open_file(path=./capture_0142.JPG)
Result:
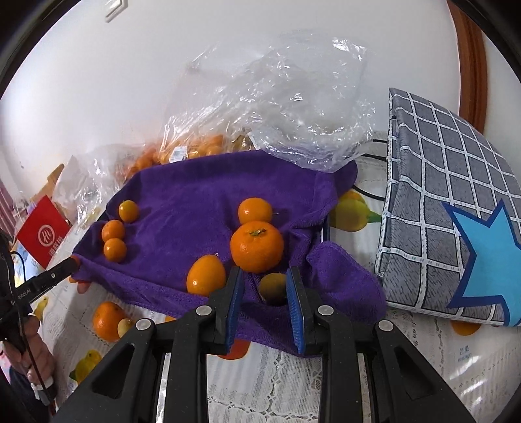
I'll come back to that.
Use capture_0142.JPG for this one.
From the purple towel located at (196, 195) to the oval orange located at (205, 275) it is 158 mm.
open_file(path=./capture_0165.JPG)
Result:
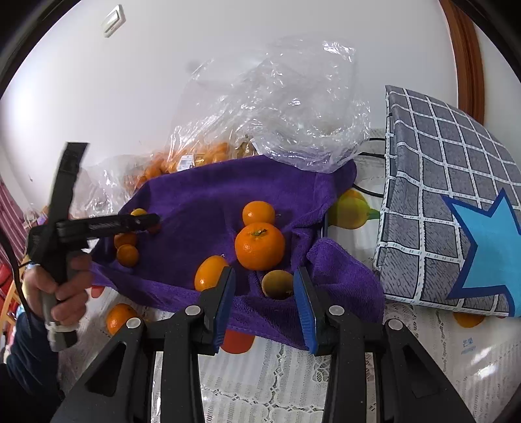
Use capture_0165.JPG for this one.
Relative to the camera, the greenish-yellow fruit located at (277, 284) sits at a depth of 142 mm.
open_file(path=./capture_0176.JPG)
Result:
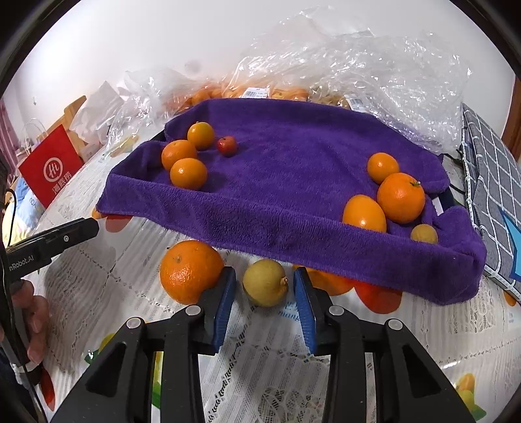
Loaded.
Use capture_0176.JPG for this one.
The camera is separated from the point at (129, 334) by 56 mm.
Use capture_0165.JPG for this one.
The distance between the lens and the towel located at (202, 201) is 285 mm.
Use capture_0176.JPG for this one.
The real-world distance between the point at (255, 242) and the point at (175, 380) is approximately 99 mm.
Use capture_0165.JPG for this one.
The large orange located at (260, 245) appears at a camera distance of 156 mm.
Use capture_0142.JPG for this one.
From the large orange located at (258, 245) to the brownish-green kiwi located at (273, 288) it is 33 mm.
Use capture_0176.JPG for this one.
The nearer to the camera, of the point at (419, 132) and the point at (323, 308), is the point at (323, 308).
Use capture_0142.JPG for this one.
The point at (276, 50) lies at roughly 281 mm from the camera.
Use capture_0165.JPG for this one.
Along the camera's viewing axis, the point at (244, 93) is 320 mm out.
